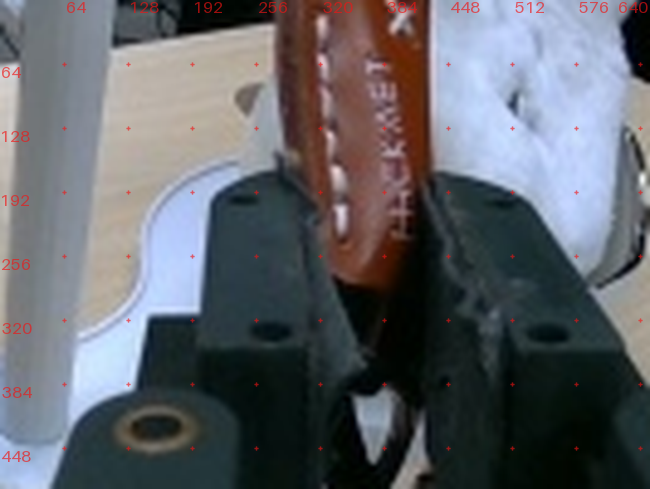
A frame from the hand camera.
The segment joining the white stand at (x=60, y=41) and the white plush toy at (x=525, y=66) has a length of fifteen centimetres.
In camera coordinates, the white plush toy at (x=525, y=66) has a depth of thirty-one centimetres.
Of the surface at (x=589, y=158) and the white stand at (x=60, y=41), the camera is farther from the surface at (x=589, y=158).
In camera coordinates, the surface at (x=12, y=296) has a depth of twenty-seven centimetres.
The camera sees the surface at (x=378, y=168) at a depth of ten centimetres.
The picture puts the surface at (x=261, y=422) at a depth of eight centimetres.
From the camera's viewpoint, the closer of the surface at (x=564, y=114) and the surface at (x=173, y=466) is the surface at (x=173, y=466).
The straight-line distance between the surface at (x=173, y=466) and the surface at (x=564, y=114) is twenty-eight centimetres.
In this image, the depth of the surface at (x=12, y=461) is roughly twenty-eight centimetres.
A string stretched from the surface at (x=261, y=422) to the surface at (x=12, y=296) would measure twenty-one centimetres.
